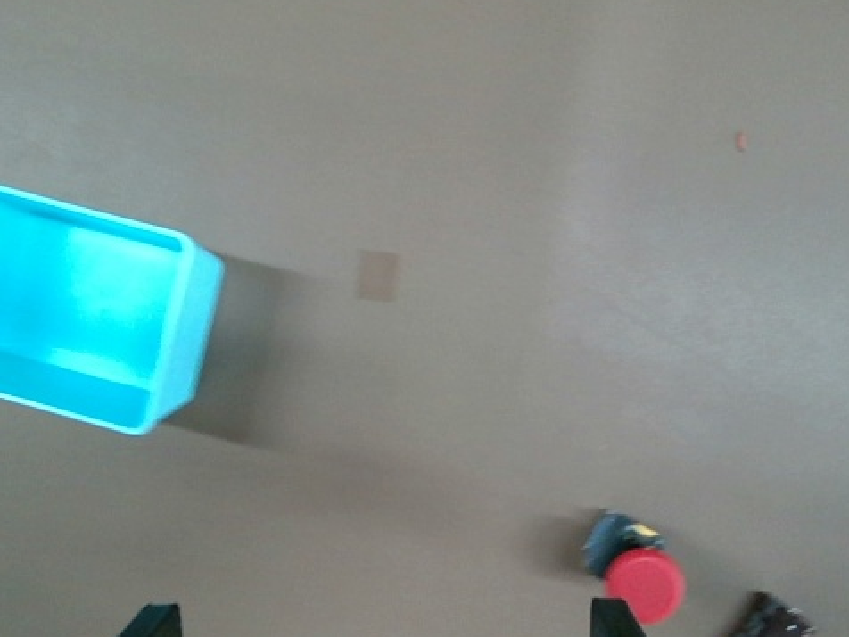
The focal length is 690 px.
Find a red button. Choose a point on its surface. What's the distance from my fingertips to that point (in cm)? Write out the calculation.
Where the fingertips would meet: pixel (390, 617), depth ~ 16.4 cm
Red button: pixel (644, 575), depth ~ 34.7 cm
Forward = object depth - fingertip depth = 34.7 - 16.4 = 18.3 cm
Right of the fingertips ~ 11.7 cm
Down from the fingertips ~ 4.8 cm
Distance = sqrt(forward**2 + right**2 + down**2) = sqrt(18.3**2 + 11.7**2 + 4.8**2) = 22.2 cm
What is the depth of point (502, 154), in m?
0.412
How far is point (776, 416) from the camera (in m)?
0.414
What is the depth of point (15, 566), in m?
0.439
